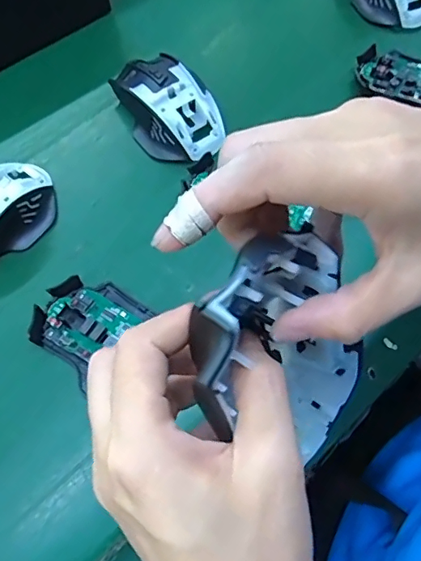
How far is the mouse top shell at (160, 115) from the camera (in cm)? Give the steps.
Endpoints: (143, 59), (190, 163)
Real span ≈ 9.7 cm
Span in pixels = √((190 − 143)² + (163 − 59)²) = 114 px
Focal length ≈ 500 px
Depth = focal length × real span ÷ span in pixels = 500 × 9.7 ÷ 114 = 42.5 cm
